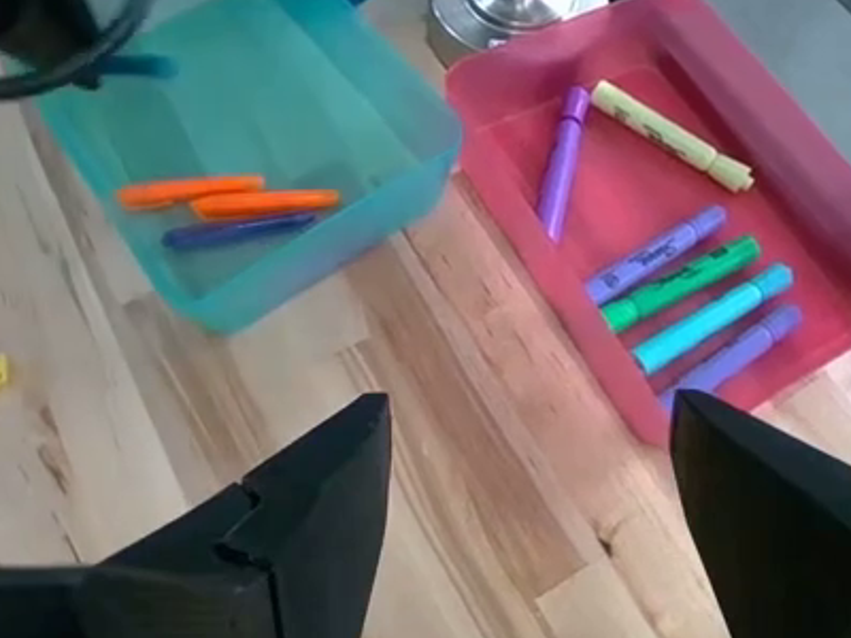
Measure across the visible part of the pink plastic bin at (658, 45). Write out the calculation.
True span ≈ 25.6 cm
Edge pixels: (571, 21), (801, 376)
Apparent span = √((801 − 571)² + (376 − 21)²) = 423 px
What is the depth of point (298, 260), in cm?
36.8
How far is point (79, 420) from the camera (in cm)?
36.8
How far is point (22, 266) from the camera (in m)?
0.400
